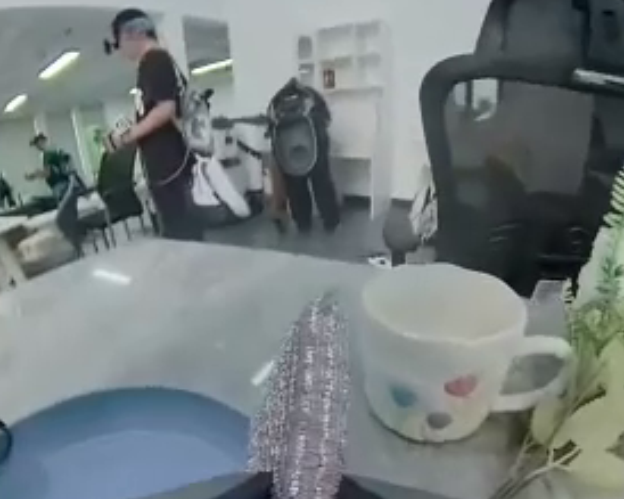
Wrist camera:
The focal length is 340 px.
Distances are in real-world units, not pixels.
| distance from point (329, 493) to point (365, 51) | 384.8 centimeters |
| point (365, 51) depth value | 329.6 centimeters |
| Euclidean point (224, 283)–point (408, 431) | 32.9 centimeters |
| depth to point (224, 283) | 46.1 centimeters |
| Euclidean distance point (575, 420) to point (461, 206) | 50.6 centimeters |
| distance camera to point (461, 206) | 61.2 centimeters |
